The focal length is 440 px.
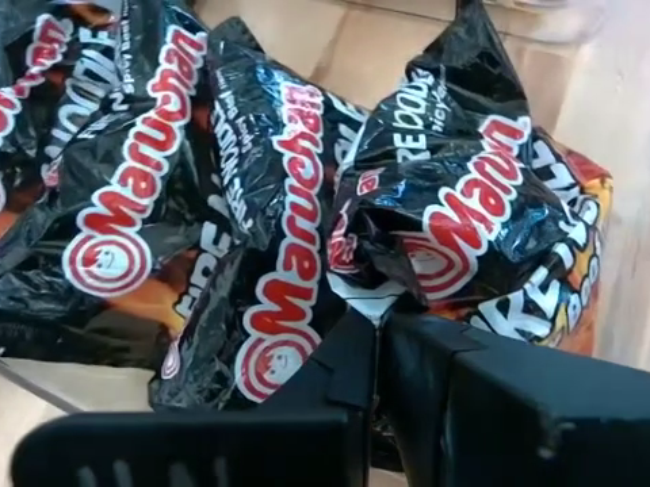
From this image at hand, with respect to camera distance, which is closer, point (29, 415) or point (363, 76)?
point (29, 415)

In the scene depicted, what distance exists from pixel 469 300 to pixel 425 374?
0.047m

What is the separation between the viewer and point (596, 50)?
232 millimetres

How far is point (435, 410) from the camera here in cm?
6.4

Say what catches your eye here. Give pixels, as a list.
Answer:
- dark red-black packets (247, 203)

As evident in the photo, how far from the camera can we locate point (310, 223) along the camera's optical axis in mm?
130

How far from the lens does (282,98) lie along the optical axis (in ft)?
0.507

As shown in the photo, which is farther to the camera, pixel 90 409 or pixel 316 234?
pixel 90 409

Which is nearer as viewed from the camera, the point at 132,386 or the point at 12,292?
the point at 12,292

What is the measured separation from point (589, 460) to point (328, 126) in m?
0.133

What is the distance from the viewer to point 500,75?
149mm

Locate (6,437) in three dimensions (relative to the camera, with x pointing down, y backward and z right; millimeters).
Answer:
(94, -212, -154)

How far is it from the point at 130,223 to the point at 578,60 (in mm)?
238

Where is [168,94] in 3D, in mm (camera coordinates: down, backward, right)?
(-57, -168, -60)

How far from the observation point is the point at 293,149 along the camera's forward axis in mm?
142

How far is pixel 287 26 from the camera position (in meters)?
0.276

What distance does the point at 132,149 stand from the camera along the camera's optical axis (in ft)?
0.516

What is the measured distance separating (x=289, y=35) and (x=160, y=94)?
0.440ft
